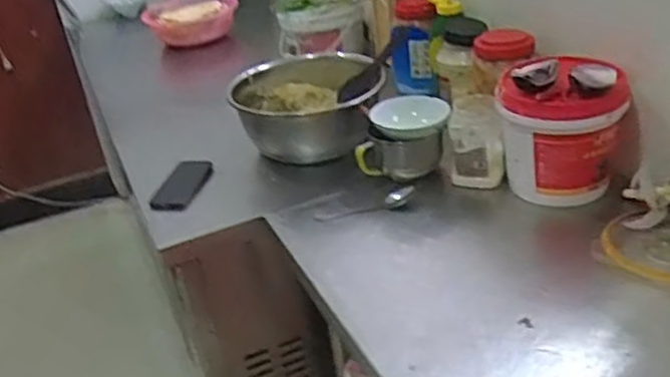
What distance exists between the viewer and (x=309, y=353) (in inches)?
60.33

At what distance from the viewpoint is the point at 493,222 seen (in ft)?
4.03

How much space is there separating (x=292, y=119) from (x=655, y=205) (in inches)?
28.08

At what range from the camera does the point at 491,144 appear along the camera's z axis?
1.25 metres

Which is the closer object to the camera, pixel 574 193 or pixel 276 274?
pixel 574 193

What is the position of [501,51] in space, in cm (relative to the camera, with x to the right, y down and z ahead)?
(31.6, -25.9, 132.6)

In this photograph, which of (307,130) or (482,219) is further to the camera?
(307,130)

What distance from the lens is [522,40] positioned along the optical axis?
1.31 m

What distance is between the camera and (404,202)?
4.147 feet

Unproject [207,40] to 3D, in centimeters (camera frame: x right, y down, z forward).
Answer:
(-44.3, -51.3, 243.0)

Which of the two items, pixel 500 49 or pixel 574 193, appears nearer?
pixel 574 193

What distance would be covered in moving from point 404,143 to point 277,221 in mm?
290

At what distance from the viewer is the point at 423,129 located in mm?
1334

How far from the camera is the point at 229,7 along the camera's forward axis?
2361mm

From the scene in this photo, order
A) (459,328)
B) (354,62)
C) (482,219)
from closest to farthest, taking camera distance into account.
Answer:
(459,328) < (482,219) < (354,62)

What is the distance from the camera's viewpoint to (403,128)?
4.367ft

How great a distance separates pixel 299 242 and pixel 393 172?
0.28 m

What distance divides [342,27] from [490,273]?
1033 mm

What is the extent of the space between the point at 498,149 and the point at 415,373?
0.52 meters

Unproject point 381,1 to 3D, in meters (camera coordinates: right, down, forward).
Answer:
(0.122, -0.488, 1.830)

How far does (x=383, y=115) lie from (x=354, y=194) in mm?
163

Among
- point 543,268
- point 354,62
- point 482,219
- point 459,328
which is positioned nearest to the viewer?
point 459,328

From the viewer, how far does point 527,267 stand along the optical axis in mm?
1082
